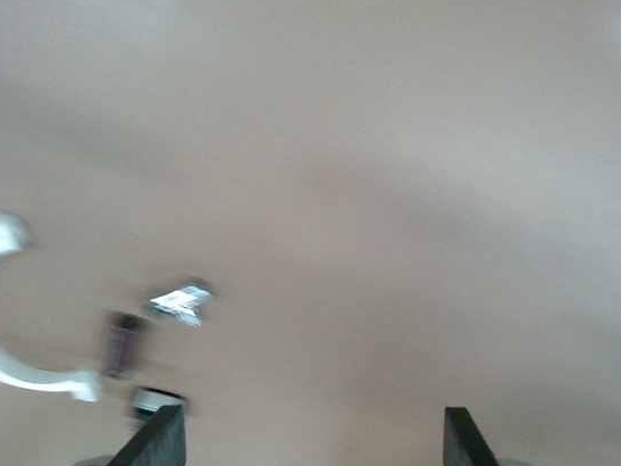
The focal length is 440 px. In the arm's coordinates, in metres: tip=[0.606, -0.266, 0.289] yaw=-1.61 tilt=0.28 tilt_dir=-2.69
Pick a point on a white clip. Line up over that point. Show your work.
White clip: at (9, 368)
Where the gripper would land: (291, 231)
Offset right in the image ≈ -0.290 m
Offset up in the image ≈ -0.125 m
Image right, in the arm's axes = (cos(yaw), sin(yaw)) = (cos(-1.61), sin(-1.61)) = (-0.039, -0.999)
Image up, in the arm's axes = (-sin(yaw), cos(yaw)) = (0.999, -0.039)
Move = offset right × image right + offset up × image up = -0.290 × (-0.039, -0.999) + (-0.125) × (0.999, -0.039) = (-0.114, 0.295) m
New position = tip + move = (0.606, -0.266) + (-0.114, 0.295) = (0.492, 0.029) m
Length of the move = √((-0.114)² + 0.295²) = 0.316 m
Lined up to begin with (within 0.02 m)? 0.316 ≥ 0.02, so no
